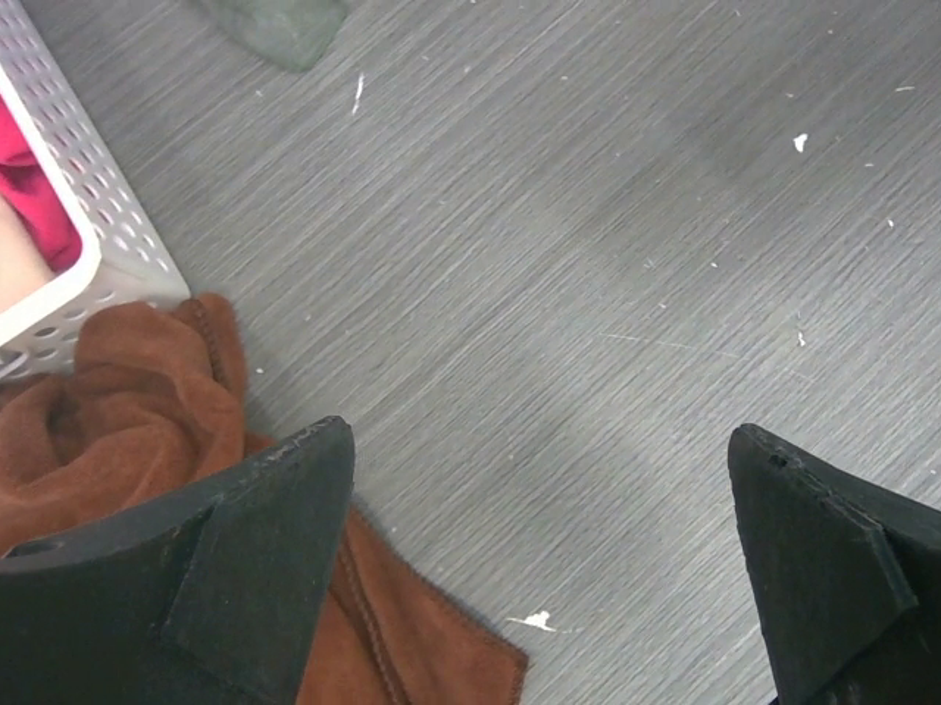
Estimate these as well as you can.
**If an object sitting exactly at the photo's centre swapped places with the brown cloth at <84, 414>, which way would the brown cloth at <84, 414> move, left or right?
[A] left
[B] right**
[B] right

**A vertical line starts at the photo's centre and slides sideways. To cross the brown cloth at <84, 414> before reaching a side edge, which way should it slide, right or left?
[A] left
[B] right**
[A] left

